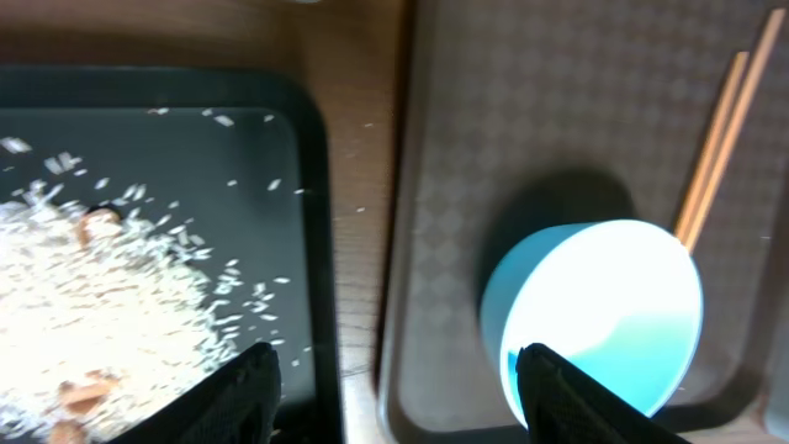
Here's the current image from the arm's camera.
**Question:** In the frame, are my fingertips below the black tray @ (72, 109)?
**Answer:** Yes.

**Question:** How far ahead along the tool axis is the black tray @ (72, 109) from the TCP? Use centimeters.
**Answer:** That'd be 9.2cm.

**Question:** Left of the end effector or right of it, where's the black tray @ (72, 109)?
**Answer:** Left, I think.

